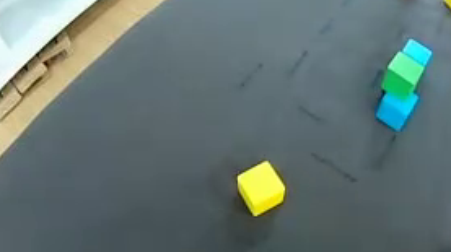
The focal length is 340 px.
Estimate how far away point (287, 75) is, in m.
0.354
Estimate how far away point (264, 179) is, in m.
0.279
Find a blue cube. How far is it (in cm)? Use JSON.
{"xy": [394, 109], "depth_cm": 28.5}
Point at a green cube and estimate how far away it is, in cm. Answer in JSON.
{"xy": [401, 78], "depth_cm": 26.4}
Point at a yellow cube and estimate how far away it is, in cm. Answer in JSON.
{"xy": [261, 184], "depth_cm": 27.7}
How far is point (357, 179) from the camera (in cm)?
29.2
